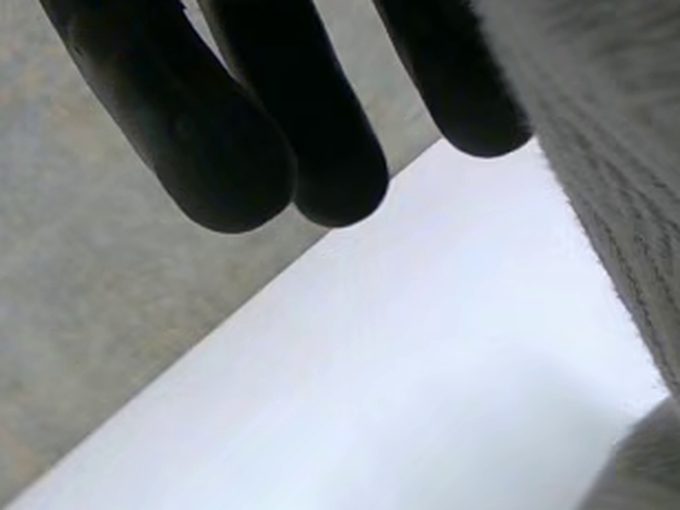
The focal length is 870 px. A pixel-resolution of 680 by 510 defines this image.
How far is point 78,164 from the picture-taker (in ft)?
1.87

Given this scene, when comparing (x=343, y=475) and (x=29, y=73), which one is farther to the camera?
(x=29, y=73)

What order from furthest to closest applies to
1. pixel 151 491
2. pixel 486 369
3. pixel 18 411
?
pixel 18 411 > pixel 151 491 > pixel 486 369

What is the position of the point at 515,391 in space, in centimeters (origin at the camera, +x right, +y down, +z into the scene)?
(6.5, 5.1, 31.7)

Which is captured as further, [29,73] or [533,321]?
[29,73]

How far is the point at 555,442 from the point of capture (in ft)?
0.92

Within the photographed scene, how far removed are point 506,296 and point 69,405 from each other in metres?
0.34

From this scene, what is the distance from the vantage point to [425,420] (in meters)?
0.34

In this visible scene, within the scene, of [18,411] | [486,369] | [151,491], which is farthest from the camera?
[18,411]

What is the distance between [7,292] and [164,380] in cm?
11.0

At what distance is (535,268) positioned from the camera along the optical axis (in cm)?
38.4

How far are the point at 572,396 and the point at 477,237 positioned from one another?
0.17m

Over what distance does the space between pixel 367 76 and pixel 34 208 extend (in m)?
0.23

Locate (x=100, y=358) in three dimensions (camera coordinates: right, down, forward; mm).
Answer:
(-154, 68, 600)

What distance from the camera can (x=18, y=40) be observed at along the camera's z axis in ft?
1.79

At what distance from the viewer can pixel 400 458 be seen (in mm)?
333

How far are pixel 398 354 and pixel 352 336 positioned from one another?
0.05 meters

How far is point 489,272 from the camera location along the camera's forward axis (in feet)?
1.34

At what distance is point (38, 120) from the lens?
558 millimetres

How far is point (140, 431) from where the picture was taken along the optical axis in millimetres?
547

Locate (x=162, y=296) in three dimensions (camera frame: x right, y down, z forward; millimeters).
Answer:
(-115, 27, 601)

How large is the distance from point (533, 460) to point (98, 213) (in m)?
0.38

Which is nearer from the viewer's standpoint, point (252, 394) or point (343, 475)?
point (343, 475)
